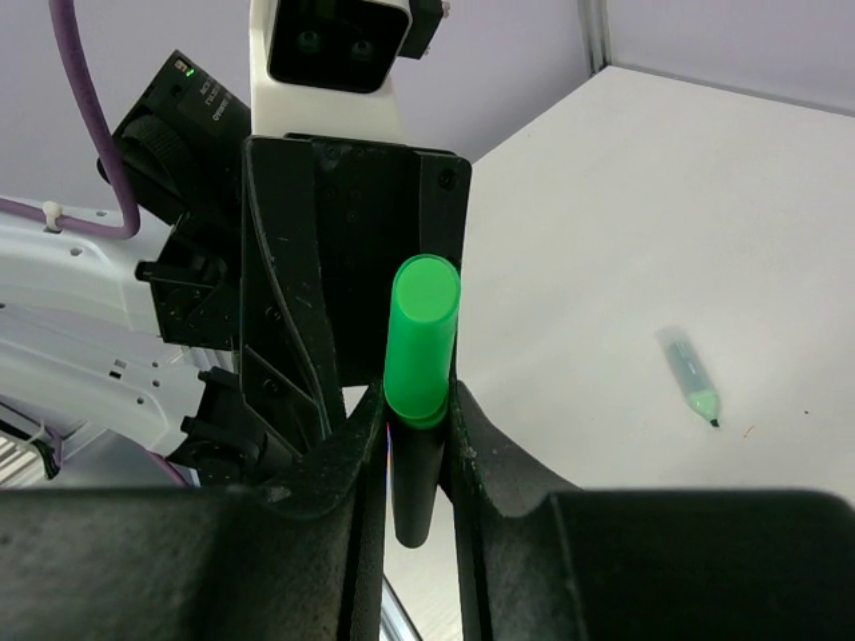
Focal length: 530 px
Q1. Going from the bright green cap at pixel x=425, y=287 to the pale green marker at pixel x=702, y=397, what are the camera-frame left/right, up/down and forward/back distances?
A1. 9.1 in to the right, 2.8 in down, 12.7 in forward

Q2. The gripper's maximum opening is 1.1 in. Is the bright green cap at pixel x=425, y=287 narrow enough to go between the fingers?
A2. yes

